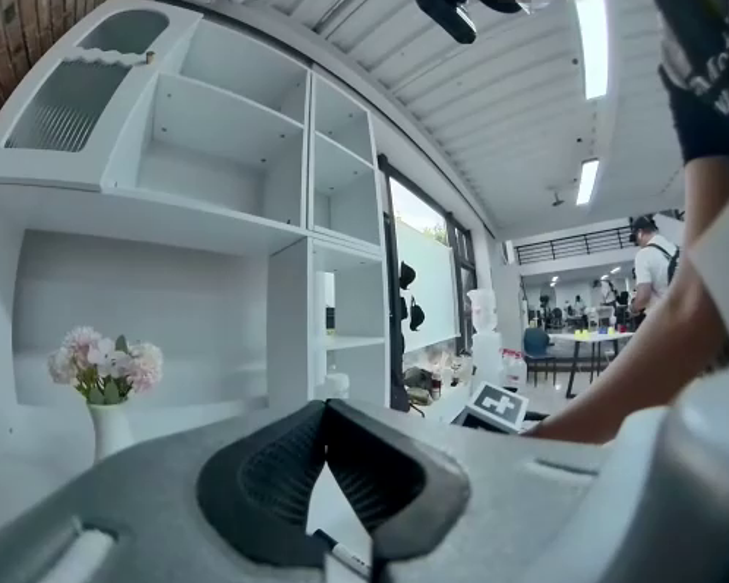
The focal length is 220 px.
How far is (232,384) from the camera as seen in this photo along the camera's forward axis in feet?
1.891

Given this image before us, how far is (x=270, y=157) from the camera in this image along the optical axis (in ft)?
1.917

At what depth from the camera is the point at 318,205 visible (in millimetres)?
819

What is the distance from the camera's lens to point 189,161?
0.464 metres

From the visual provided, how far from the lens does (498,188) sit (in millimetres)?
2942

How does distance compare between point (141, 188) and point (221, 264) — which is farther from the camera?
point (221, 264)

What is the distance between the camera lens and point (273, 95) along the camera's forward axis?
606mm

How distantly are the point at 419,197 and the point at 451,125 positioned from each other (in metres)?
0.882

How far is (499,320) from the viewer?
347.1cm

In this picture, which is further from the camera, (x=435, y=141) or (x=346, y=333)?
(x=435, y=141)

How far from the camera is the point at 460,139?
81.26 inches

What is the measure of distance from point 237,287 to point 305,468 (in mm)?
664

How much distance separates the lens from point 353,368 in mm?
713

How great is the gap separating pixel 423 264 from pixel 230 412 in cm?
224.8

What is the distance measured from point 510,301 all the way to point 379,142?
3.132m

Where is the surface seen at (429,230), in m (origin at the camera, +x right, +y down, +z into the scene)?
(0.825, -0.755, 2.724)

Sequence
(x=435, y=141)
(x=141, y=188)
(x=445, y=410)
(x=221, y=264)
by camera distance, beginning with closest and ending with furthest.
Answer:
(x=141, y=188), (x=221, y=264), (x=445, y=410), (x=435, y=141)

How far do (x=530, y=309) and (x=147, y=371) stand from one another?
18.514ft

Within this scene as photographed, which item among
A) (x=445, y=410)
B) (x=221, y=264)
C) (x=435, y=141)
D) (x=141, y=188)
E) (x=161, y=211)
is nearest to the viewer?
(x=161, y=211)

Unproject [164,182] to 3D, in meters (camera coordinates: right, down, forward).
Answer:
(-0.529, -0.306, 0.415)

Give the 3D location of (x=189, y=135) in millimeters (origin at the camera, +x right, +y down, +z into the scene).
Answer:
(-463, -442, 415)

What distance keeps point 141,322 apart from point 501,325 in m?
4.195

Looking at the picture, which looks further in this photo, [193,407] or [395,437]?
[193,407]
